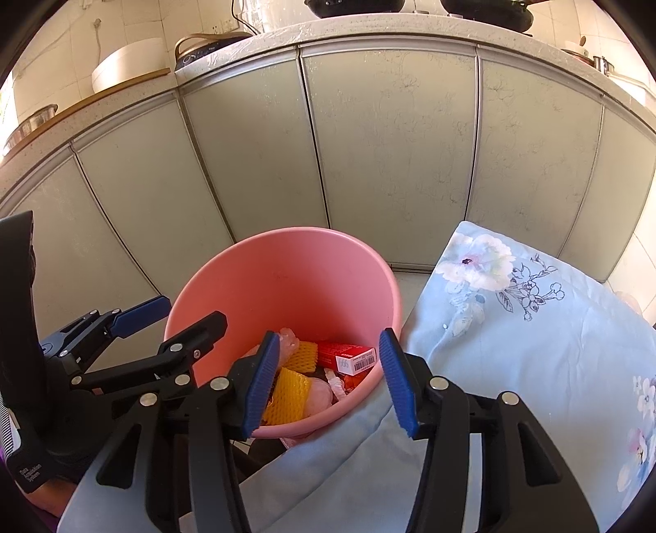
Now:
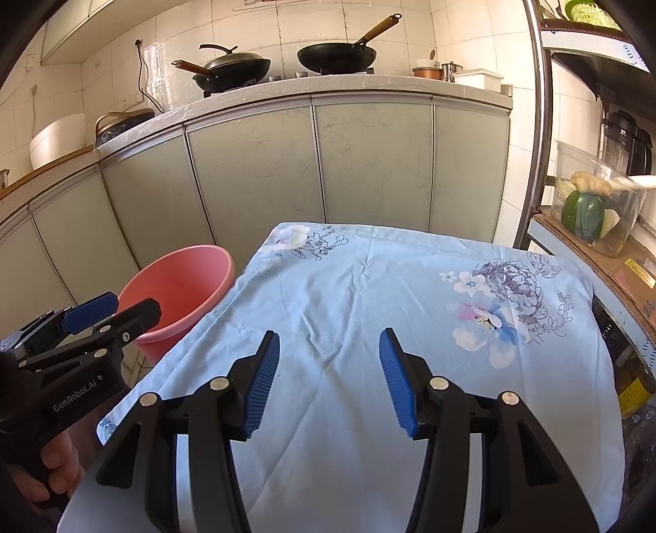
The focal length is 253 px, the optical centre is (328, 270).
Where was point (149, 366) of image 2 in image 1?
hidden
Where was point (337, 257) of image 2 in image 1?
[551, 322]
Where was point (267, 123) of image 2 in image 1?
[418, 63]
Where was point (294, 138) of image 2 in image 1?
[452, 91]
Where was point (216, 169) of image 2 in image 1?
[340, 109]
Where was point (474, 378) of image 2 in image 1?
out of view
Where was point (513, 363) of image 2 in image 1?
out of view
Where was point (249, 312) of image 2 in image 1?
hidden
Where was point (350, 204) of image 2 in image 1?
[500, 191]
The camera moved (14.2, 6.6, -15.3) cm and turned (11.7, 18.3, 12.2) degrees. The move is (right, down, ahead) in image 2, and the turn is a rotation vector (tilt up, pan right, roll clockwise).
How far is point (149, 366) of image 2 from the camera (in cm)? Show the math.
Match in image 1: hidden, so can't triangulate
Depth ≈ 73.8 cm
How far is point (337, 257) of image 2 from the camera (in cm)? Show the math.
Match in image 1: (551, 322)
Lens distortion: too large to triangulate
Depth ≈ 36.1 cm
